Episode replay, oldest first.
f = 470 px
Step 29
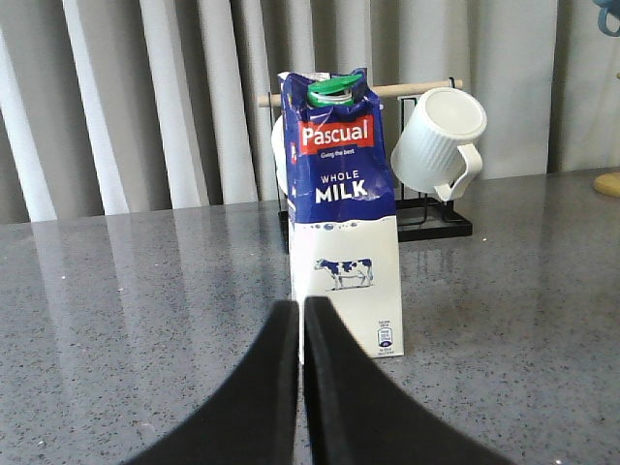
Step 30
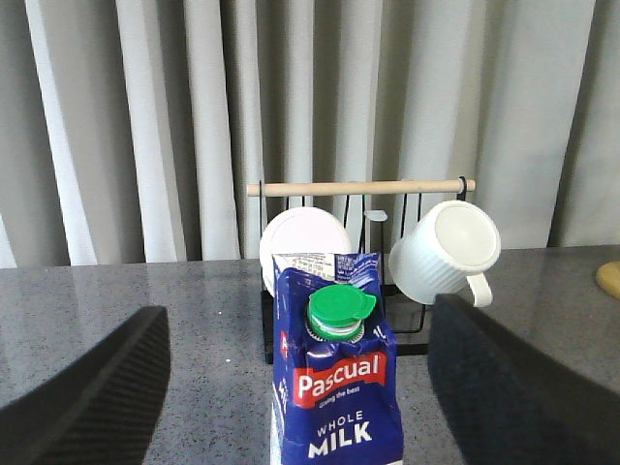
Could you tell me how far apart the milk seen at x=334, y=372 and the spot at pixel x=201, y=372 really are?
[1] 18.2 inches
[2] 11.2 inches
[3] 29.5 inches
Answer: 2
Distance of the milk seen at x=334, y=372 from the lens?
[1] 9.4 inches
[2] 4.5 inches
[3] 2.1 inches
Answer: 1
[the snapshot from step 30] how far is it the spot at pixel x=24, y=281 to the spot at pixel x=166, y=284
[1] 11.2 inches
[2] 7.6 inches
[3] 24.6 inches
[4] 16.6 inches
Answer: 2
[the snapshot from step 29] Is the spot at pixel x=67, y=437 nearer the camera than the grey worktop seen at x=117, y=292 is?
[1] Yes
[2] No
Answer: 1
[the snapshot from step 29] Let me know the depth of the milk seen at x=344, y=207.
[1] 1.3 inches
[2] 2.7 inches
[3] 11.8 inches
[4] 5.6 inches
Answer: 3
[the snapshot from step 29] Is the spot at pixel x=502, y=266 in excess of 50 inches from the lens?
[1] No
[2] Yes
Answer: 1
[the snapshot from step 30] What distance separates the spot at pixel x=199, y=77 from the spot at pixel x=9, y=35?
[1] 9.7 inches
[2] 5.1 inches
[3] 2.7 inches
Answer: 1
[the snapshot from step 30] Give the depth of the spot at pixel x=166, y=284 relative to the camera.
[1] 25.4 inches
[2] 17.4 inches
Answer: 1
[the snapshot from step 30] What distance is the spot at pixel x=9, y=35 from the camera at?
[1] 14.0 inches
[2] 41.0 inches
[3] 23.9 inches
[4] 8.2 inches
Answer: 3
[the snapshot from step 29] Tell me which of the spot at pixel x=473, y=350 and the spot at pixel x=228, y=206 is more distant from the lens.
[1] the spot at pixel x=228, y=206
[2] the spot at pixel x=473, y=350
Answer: 1
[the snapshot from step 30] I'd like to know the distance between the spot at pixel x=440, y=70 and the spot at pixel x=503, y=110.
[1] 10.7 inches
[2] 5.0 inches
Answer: 2
